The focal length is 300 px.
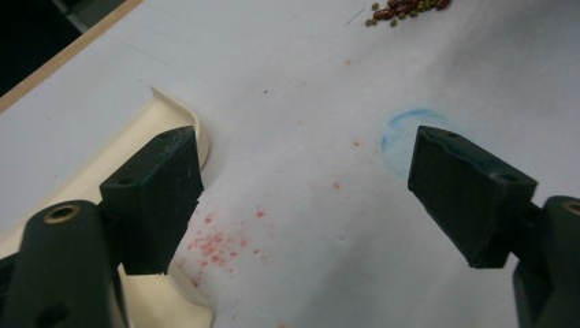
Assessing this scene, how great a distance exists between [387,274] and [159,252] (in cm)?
10.0

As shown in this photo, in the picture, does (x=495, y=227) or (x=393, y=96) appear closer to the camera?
(x=495, y=227)

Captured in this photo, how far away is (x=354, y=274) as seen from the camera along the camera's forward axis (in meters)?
0.139

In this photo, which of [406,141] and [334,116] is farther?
[334,116]

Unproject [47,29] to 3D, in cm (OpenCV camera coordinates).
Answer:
(-107.3, -59.7, 130.1)

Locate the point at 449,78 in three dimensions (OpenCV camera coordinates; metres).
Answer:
(0.097, -0.053, 0.181)

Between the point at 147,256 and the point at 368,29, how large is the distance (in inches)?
8.55

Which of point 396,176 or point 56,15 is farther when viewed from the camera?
point 56,15

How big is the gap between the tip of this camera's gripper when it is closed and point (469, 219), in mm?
56

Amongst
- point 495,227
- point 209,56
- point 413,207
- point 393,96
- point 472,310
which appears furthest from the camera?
point 209,56

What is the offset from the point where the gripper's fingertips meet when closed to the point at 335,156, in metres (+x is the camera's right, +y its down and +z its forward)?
(0.022, 0.000, 0.067)

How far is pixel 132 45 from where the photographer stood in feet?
1.055

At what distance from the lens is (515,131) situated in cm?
15.2

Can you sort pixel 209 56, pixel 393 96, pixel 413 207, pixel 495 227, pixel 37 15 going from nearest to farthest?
pixel 495 227, pixel 413 207, pixel 393 96, pixel 209 56, pixel 37 15

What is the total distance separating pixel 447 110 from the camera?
0.170 meters

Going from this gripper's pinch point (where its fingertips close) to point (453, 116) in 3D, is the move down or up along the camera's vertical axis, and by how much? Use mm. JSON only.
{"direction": "up", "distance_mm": 22}

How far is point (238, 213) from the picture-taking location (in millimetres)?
173

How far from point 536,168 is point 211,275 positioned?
0.559 ft

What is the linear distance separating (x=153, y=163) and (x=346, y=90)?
147 mm

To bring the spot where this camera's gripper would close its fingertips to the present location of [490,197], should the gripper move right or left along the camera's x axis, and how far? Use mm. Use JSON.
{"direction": "right", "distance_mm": 44}

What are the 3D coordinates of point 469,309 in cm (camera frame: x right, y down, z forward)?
(7.3, 5.9, 12.0)

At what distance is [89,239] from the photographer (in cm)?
6.3

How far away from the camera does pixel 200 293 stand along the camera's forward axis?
0.504 ft

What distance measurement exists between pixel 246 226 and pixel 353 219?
0.059 m

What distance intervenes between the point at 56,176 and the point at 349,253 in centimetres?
23.9

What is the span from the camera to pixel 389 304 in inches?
5.06

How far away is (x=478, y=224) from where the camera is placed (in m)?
0.076
